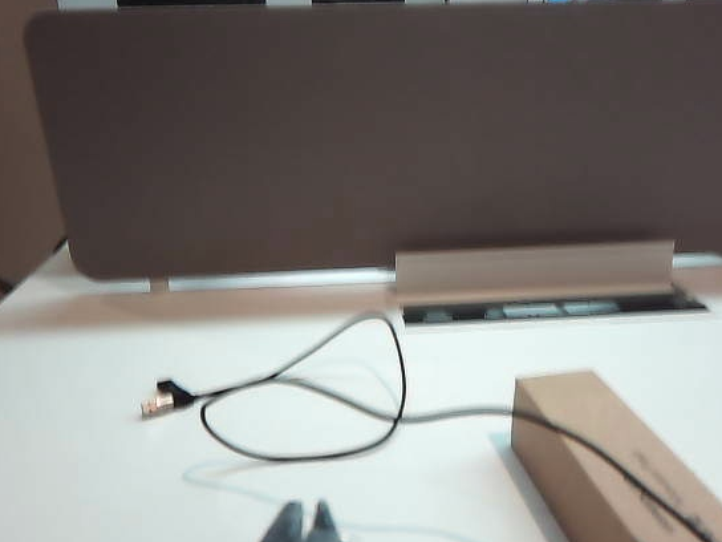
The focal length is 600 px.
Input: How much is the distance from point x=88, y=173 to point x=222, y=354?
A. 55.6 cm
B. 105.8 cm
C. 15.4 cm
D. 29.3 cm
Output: D
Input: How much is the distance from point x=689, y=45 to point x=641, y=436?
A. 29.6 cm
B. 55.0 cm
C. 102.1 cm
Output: B
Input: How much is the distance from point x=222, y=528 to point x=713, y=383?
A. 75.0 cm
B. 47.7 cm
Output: B
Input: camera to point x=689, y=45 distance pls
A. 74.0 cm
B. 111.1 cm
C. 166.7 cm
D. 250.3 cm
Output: A
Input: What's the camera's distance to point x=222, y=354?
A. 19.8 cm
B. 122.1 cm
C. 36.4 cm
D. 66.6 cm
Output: D
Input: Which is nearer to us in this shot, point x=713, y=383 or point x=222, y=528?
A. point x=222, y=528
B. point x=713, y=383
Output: A
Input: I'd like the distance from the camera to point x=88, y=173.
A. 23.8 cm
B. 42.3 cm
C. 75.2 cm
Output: C
